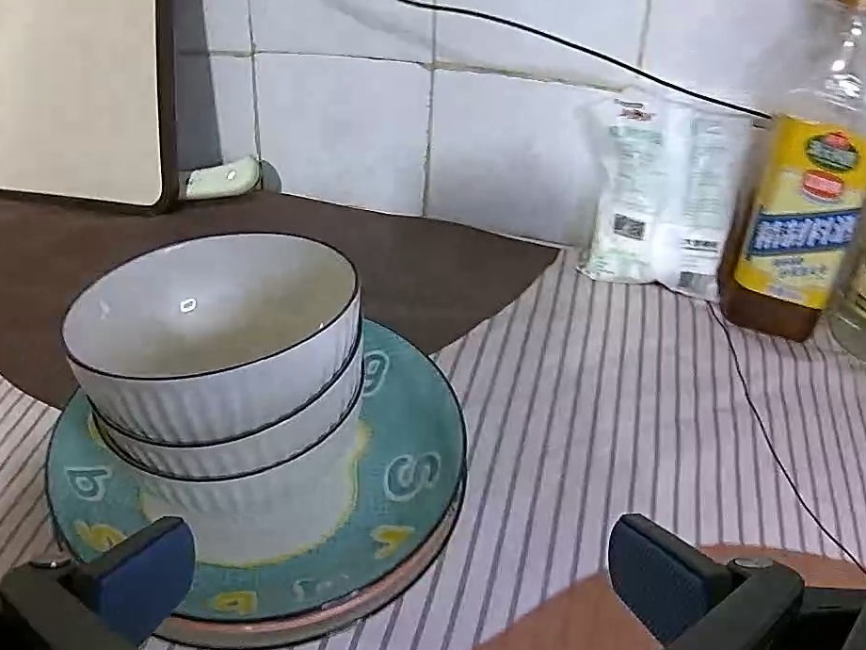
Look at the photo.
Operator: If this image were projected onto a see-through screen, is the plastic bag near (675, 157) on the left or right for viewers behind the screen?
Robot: left
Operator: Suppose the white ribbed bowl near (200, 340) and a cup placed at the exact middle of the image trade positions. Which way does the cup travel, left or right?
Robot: left
